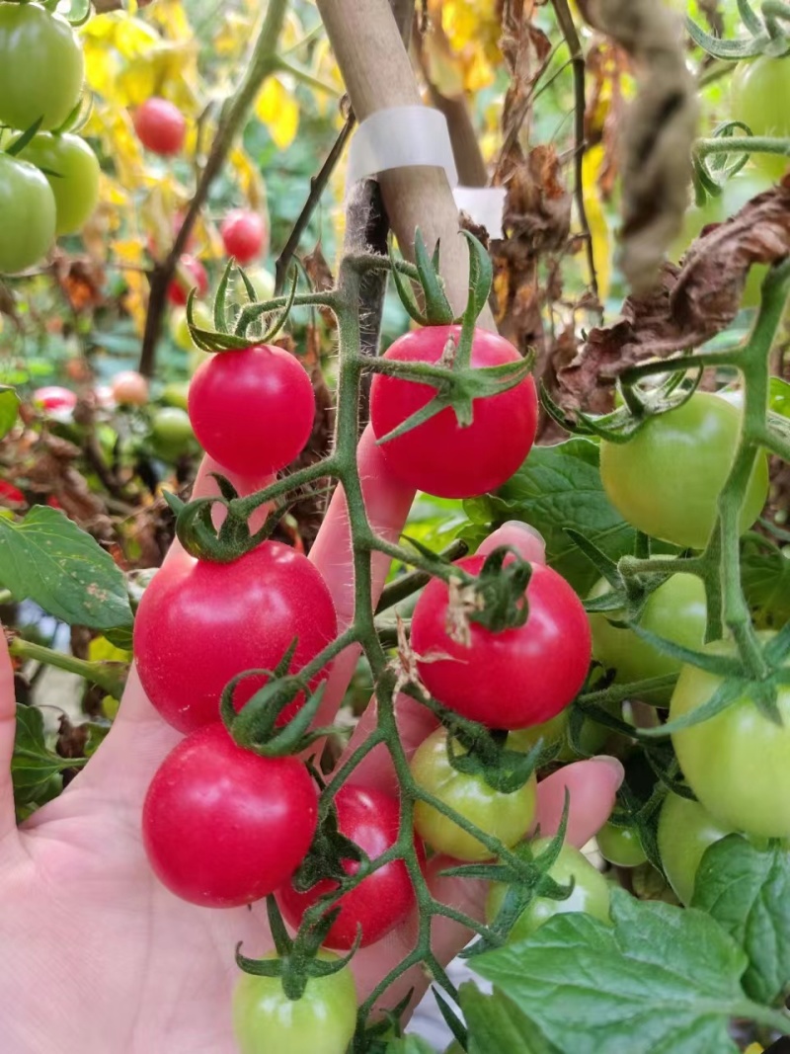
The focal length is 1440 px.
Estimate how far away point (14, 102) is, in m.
0.350
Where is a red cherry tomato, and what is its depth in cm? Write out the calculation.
Location: (226, 628)
Opposite edges: (140, 677), (321, 578)
Apparent size = sqrt((321 - 140)**2 + (677 - 578)**2) = 206 px
Actual size ~ 3.5 cm
Depth = focal length * actual size / apparent size = 1440 * 3.5 / 206 = 24.5 cm
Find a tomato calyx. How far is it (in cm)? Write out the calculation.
Location: (294, 955)
Opposite edges: (236, 950), (351, 958)
Apparent size = sqrt((351 - 236)**2 + (958 - 950)**2) = 115 px
Actual size ~ 1.9 cm
Depth = focal length * actual size / apparent size = 1440 * 1.9 / 115 = 23.8 cm
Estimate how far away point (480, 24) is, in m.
0.400
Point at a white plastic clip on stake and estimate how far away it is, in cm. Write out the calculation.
Location: (417, 151)
Opposite edges: (362, 121), (502, 207)
Apparent size = sqrt((502 - 362)**2 + (207 - 121)**2) = 164 px
Actual size ~ 3.3 cm
Depth = focal length * actual size / apparent size = 1440 * 3.3 / 164 = 29.0 cm
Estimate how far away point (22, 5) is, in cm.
34.7
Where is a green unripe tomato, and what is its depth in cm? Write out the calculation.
Location: (680, 472)
Opposite edges: (611, 502), (760, 451)
Apparent size = sqrt((760 - 611)**2 + (502 - 451)**2) = 157 px
Actual size ~ 2.7 cm
Depth = focal length * actual size / apparent size = 1440 * 2.7 / 157 = 24.8 cm
